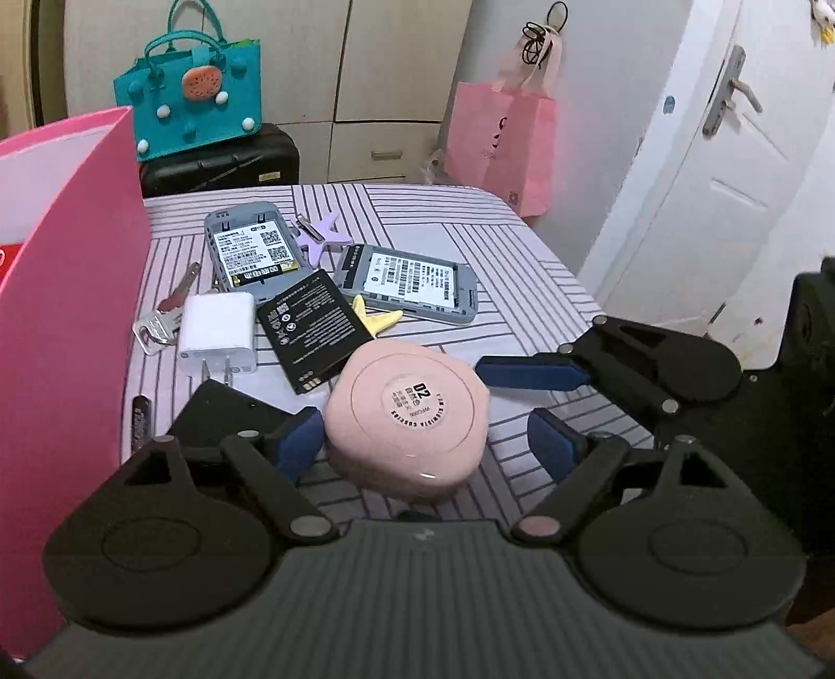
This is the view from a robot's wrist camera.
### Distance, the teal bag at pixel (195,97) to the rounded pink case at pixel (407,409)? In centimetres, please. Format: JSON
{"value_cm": 72.2}

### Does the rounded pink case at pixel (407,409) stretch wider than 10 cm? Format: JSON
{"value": false}

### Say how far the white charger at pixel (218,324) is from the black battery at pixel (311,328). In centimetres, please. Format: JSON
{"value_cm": 5.1}

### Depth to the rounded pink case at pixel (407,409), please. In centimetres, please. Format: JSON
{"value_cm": 15.4}

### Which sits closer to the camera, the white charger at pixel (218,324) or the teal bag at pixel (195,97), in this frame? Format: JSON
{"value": "white charger"}

